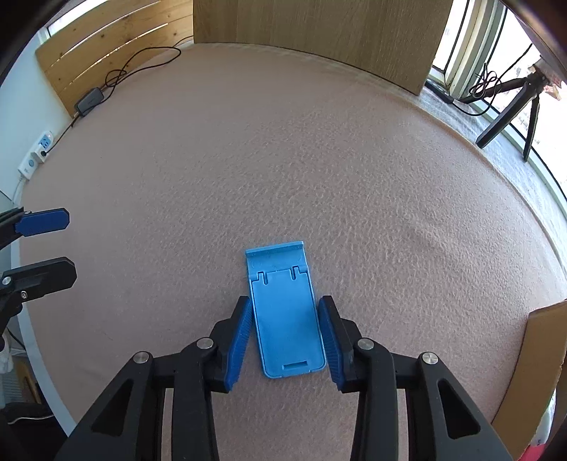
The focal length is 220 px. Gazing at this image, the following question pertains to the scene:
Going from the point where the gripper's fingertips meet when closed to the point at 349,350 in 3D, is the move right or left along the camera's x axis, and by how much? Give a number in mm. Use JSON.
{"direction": "right", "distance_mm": 23}

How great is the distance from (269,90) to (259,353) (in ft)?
0.86

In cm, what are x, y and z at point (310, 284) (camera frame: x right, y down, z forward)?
(1.5, 2.3, 12.6)

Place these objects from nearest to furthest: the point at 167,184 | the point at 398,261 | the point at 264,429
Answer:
1. the point at 264,429
2. the point at 398,261
3. the point at 167,184

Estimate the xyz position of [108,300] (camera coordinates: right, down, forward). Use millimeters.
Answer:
(-138, 43, 127)

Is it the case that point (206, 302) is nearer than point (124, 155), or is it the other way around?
point (206, 302)

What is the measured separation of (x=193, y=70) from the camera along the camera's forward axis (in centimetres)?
25.7

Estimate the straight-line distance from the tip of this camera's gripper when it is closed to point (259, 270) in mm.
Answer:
28

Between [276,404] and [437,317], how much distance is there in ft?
0.39

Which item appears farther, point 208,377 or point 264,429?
point 264,429

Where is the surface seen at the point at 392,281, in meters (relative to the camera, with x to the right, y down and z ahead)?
(0.070, 0.023, 0.129)

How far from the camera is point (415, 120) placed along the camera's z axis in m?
0.19

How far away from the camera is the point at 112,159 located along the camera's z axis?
0.18 meters

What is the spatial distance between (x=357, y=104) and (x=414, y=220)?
0.15 metres

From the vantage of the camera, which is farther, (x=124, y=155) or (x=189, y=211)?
(x=124, y=155)

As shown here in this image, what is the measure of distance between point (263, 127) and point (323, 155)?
0.06m

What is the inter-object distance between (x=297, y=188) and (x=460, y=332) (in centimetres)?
16.6

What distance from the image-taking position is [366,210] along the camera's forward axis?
0.15 metres

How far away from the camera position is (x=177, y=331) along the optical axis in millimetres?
121

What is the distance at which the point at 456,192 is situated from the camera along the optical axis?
0.507 ft

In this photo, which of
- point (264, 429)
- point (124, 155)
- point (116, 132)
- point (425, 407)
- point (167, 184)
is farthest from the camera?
point (116, 132)

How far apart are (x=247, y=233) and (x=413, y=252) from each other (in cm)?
11.6

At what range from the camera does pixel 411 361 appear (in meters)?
0.07

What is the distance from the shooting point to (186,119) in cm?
19.6

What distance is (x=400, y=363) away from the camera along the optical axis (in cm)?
6.9

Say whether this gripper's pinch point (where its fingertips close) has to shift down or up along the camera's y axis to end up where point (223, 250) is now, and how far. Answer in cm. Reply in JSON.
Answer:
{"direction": "up", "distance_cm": 3.4}

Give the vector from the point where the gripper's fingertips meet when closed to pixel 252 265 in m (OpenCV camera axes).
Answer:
(-0.021, -0.025, 0.003)
